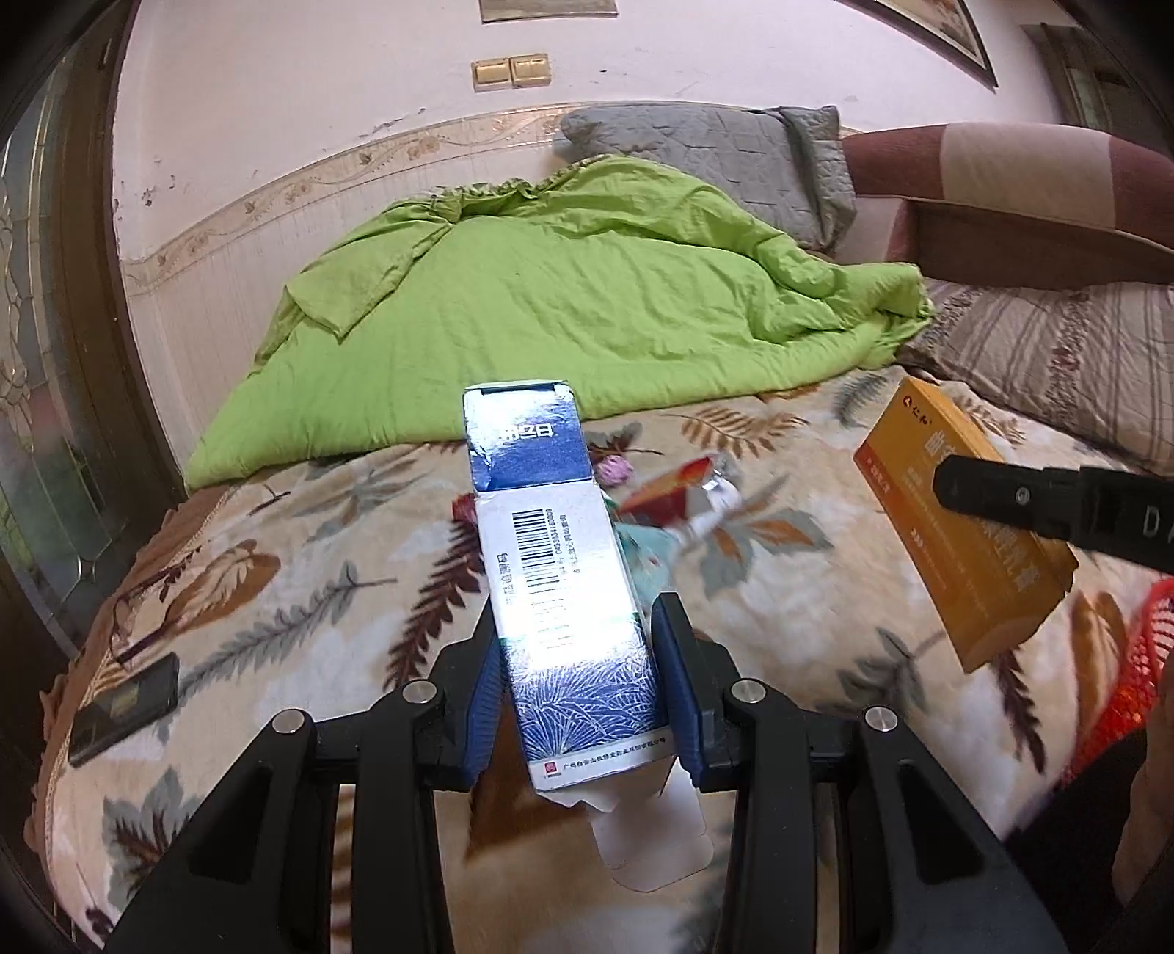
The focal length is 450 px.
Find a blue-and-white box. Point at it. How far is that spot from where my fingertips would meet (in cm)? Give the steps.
Where the fingertips would meet: pixel (584, 605), depth ~ 13.1 cm
Blue-and-white box: pixel (580, 671), depth ~ 9.4 cm
Forward = object depth - fingertip depth = 9.4 - 13.1 = -3.7 cm
Right of the fingertips ~ -0.1 cm
Down from the fingertips ~ 0.6 cm
Distance = sqrt(forward**2 + right**2 + down**2) = sqrt((-3.7)**2 + (-0.1)**2 + 0.6**2) = 3.7 cm
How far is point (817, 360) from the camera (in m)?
0.59
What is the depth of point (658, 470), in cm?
42.6
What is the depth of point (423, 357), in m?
0.56
